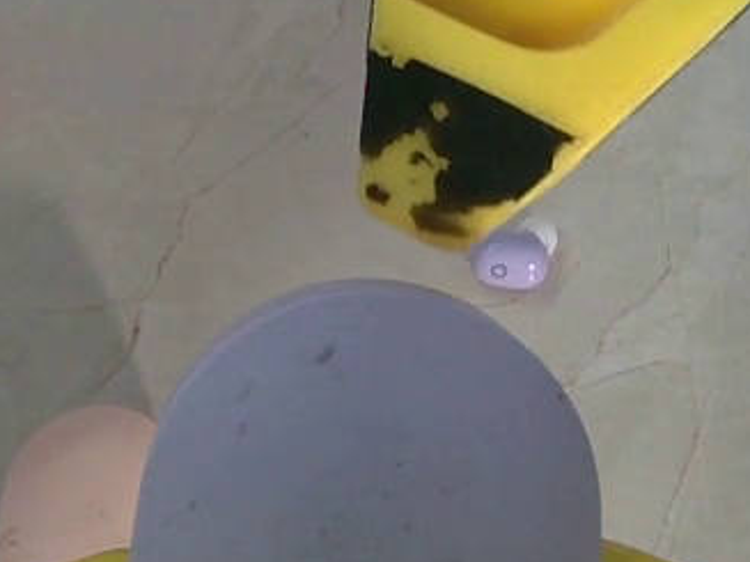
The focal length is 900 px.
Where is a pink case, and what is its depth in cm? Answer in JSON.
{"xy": [74, 492], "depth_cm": 19.3}
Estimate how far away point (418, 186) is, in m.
0.107
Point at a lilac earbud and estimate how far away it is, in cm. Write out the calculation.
Position in the image: (510, 258)
Edges: (471, 255), (553, 255)
Size in the image = 553 − 471 = 82 px
Actual size ≈ 2.2 cm
Distance = focal length × actual size ÷ size in the image = 900 × 2.2 ÷ 82 = 24.1 cm
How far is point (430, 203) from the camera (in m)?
0.106
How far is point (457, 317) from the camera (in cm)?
7.7
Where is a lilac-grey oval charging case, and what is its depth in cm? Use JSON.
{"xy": [361, 540], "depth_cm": 7.0}
